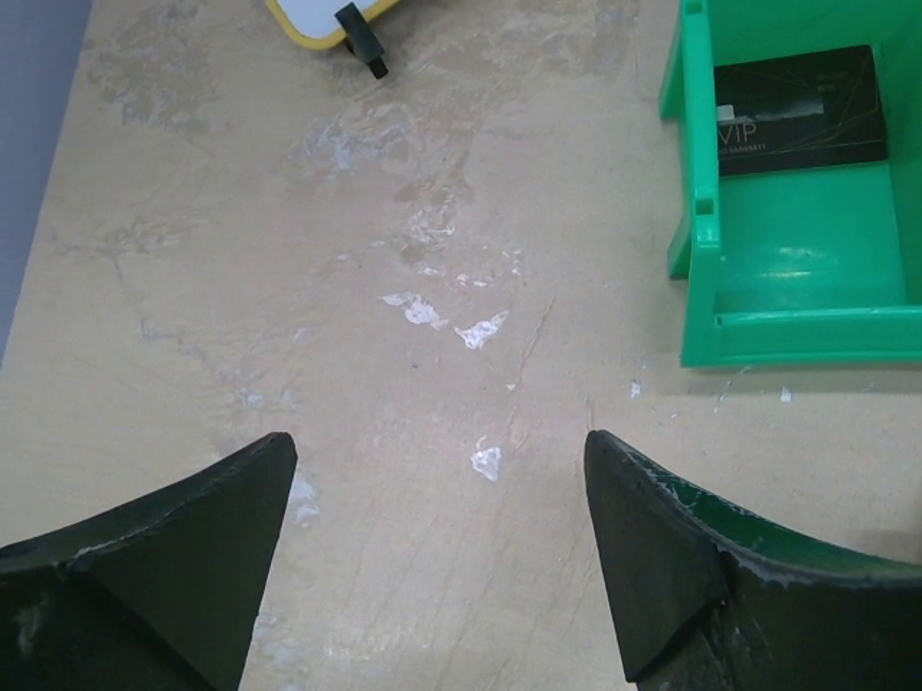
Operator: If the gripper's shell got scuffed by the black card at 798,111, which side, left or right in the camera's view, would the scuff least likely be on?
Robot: Left
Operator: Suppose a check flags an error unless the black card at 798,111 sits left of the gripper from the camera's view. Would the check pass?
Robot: No
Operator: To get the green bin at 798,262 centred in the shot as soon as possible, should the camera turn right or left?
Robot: Right
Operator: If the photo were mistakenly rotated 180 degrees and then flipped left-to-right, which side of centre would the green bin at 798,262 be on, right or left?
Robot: Right
